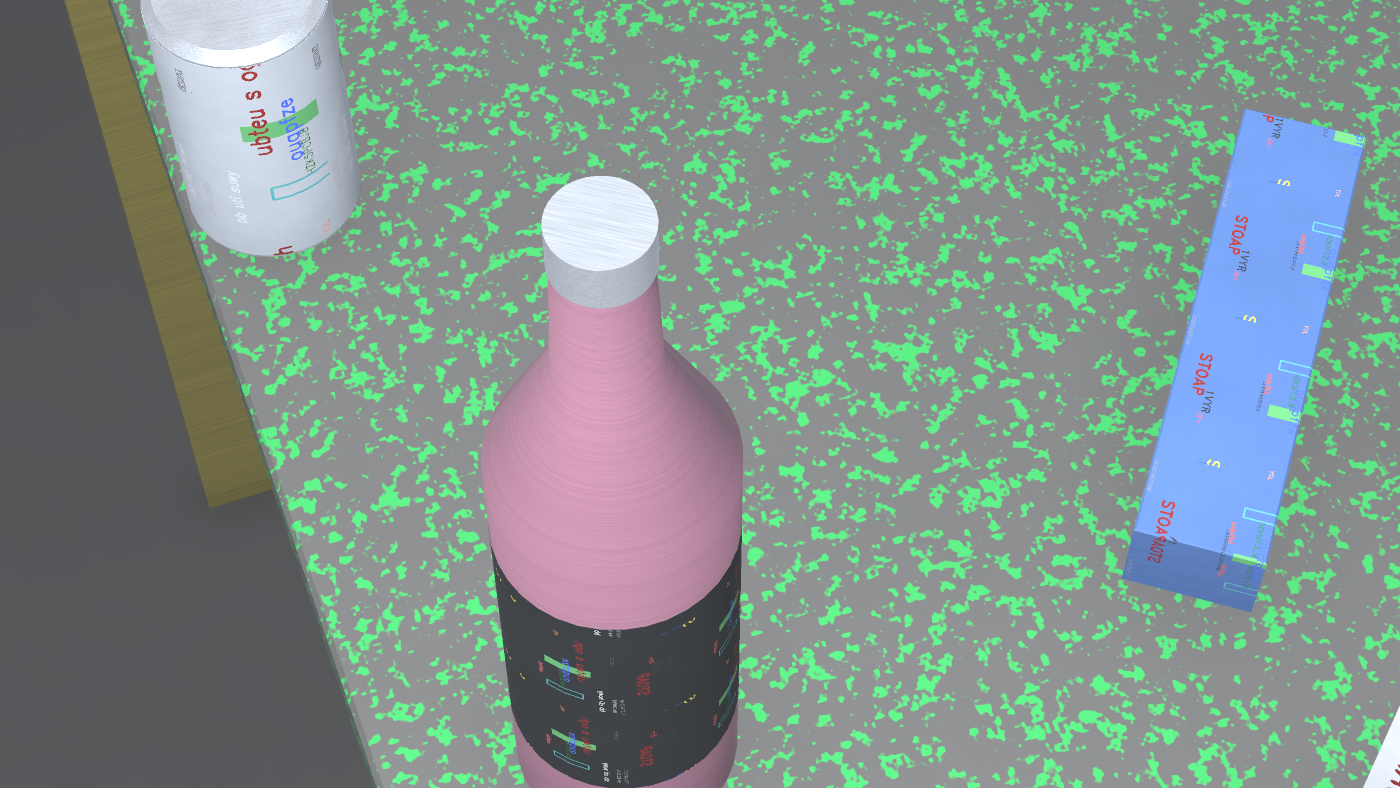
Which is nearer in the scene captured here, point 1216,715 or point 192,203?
point 1216,715

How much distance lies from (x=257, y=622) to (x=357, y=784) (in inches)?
5.45

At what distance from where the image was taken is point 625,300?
75.7 centimetres

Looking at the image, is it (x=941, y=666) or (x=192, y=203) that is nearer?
(x=941, y=666)

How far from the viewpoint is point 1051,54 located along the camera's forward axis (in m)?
1.165

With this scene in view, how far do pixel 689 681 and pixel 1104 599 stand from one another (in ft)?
0.646

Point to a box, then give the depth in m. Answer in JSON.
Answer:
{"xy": [1245, 362], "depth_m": 1.044}

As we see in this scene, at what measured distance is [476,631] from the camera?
1027mm

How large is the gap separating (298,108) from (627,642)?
0.909 feet

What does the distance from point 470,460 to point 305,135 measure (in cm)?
13.1

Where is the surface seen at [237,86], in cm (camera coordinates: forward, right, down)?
(102.1, -16.1, -10.7)

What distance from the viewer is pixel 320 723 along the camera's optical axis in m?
1.906

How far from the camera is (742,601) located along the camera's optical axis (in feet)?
3.391

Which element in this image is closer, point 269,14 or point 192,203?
point 269,14

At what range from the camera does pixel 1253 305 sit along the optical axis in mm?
1057

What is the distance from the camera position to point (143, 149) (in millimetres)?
1663

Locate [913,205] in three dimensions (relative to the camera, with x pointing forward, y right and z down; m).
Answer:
(1.125, 0.082, -0.072)

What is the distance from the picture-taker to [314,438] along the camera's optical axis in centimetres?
107.0
